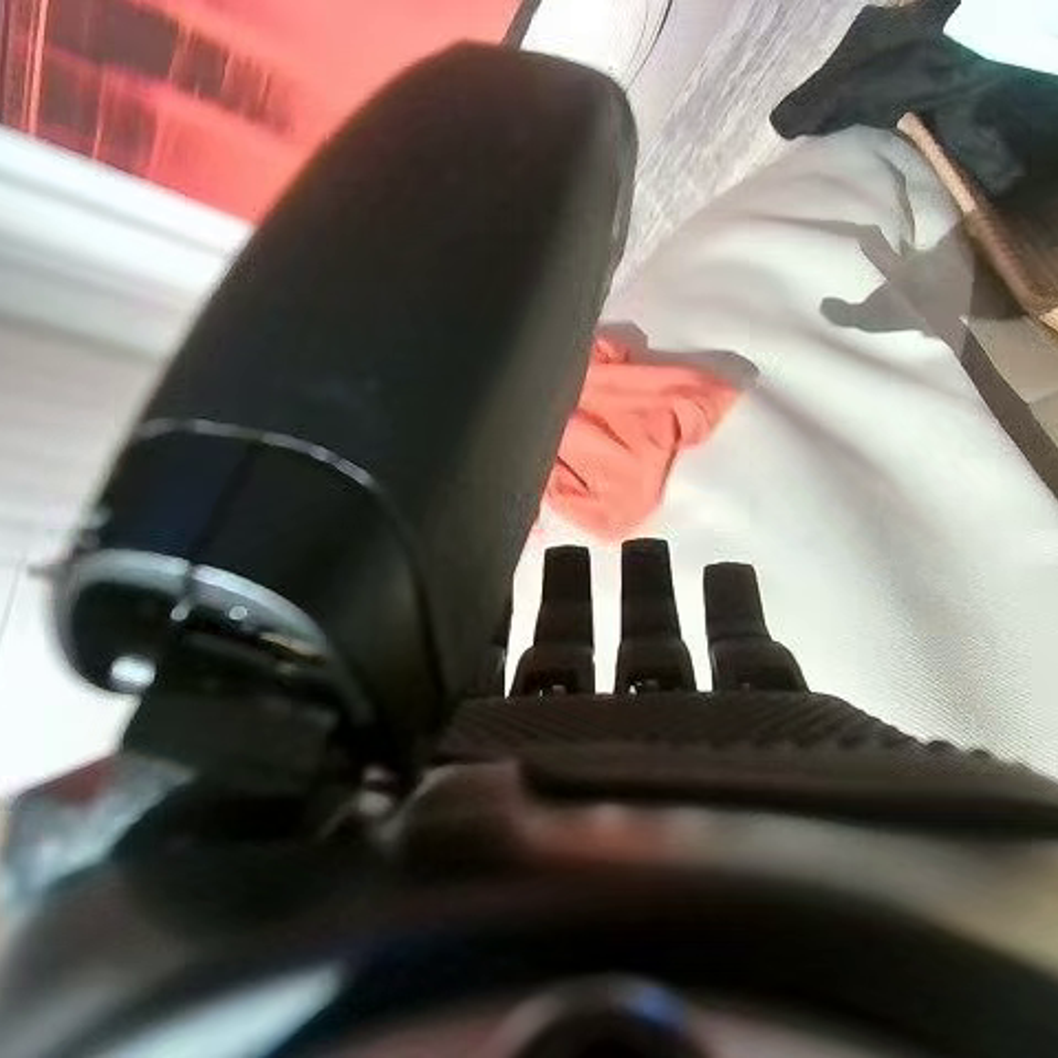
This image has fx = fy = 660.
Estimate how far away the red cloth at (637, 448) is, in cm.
47.8
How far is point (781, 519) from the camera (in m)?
0.42
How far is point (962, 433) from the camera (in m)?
0.43
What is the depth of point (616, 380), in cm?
48.9
